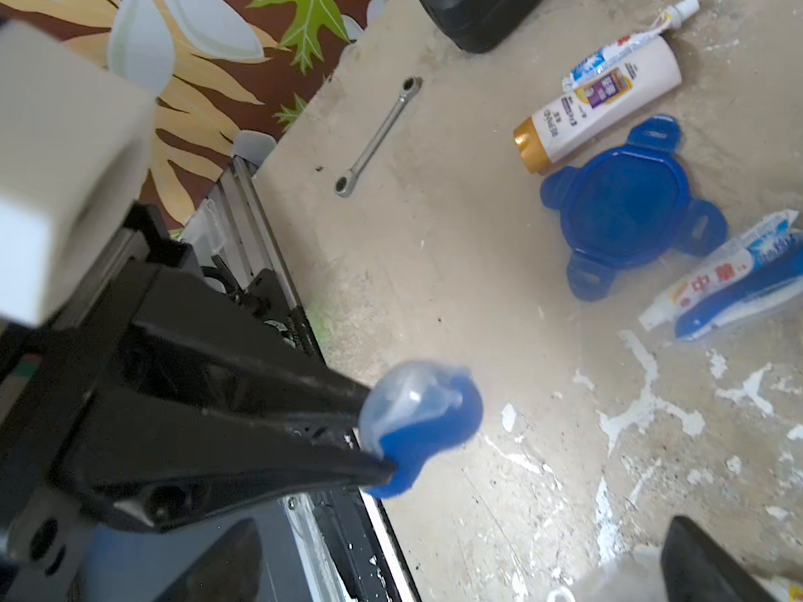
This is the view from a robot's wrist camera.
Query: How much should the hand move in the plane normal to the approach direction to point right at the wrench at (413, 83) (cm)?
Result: The alignment correction needed for the wrench at (413, 83) in the gripper frame is 4.9 cm to the left and 5.0 cm up.
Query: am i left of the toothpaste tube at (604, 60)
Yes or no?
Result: yes
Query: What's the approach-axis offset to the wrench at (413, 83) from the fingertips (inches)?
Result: Something like 17.4 in.
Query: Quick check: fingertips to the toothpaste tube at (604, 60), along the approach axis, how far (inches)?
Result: 12.4 in from the fingertips.
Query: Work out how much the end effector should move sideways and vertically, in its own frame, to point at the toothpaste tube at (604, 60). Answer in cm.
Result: You'd move 10.6 cm to the right and 7.4 cm up.
